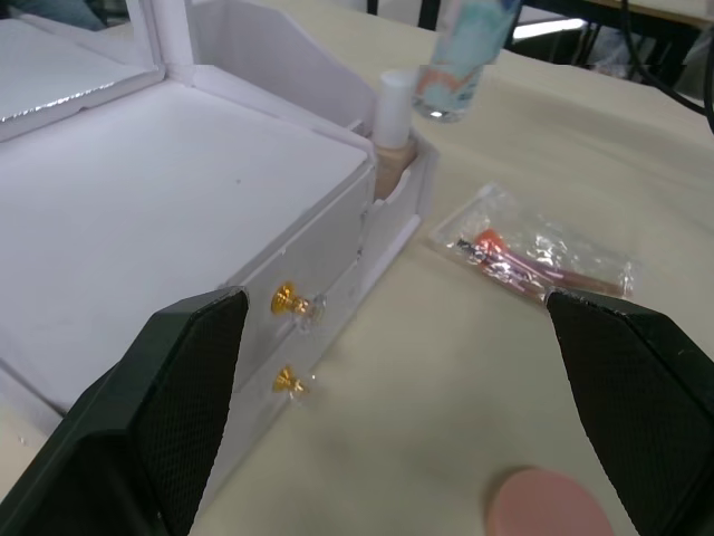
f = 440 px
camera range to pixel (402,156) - 0.30 meters
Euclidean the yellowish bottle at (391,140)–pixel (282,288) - 0.17 meters
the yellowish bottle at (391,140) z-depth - 0.30 meters
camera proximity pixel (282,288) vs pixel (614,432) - pixel (614,432)
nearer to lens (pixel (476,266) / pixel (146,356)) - pixel (146,356)
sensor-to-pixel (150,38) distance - 0.22 meters
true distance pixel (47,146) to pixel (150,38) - 0.08 meters
